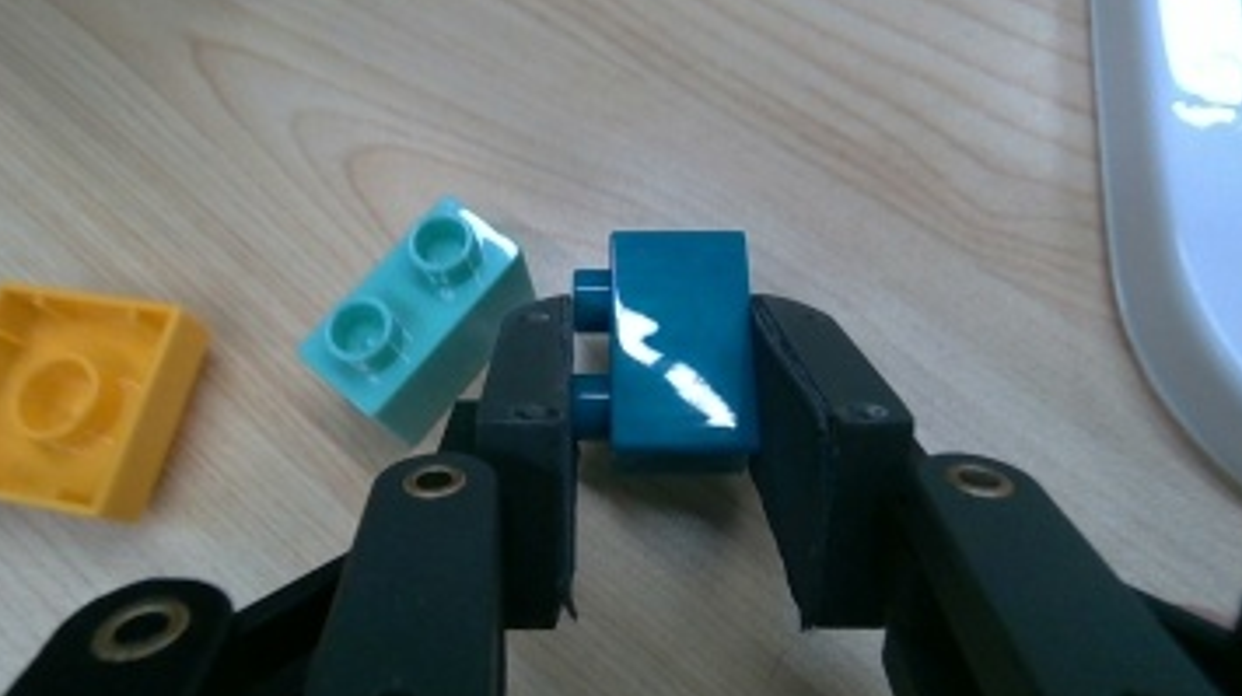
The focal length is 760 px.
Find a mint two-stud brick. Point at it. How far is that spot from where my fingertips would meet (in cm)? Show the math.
Where the fingertips would meet: at (660, 358), depth ≈ 11.2 cm
Mint two-stud brick: at (411, 316), depth ≈ 10.5 cm
Ahead = object depth − fingertip depth = 10.5 − 11.2 = -0.7 cm
Right of the fingertips ≈ -3.5 cm
Down from the fingertips ≈ -0.6 cm
Total distance = √(ahead² + right² + down²) = √((-0.7)² + (-3.5)² + (-0.6)²) = 3.6 cm
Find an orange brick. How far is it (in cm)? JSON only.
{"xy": [54, 400], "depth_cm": 11.5}
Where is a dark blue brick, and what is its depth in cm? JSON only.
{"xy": [673, 354], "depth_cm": 9.0}
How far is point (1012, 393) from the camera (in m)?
0.115
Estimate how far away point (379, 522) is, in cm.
6.4
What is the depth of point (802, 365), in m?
0.079
